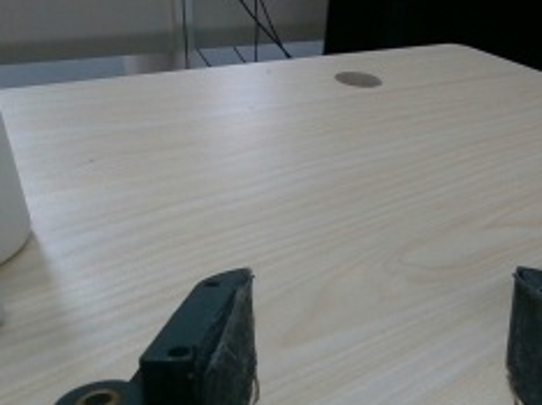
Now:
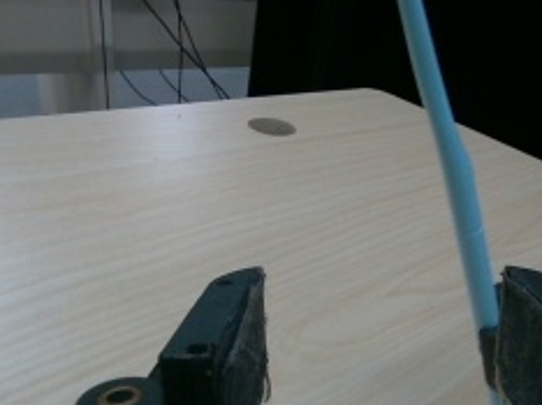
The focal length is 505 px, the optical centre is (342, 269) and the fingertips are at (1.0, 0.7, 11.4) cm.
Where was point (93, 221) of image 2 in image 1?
[200, 160]
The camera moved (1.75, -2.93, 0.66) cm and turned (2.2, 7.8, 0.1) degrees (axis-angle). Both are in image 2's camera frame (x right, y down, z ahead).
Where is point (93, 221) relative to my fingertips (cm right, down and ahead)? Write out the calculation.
In image 1: (200, 160)
Lens distortion: small
Corrected for the turn = (200, 160) rotated by (-2.2, -7.8, -0.1) degrees = (124, 176)
Parallax in y = 176 − 221 = -45 px
Pixels from centre = 176 − 269 = -93 px
Depth = (focal length × move down − pixels from centre × move ahead) / parallax = (505 × (-2.93) − (-93) × 0.66) / (-45) = (-1479.65 − (-61.38)) / (-45) = -1418.27 / (-45) = 31.5 cm
Right of the camera ≈ -15.7 cm
Down from the camera ≈ -3.1 cm
From the fingertips = (right, down, depth) − fingertips = (-15.7, -3.1, 31.5) − (1.0, 0.7, 11.4) = (-16.7, -3.8, 20.1) cm
Between the fingers? no
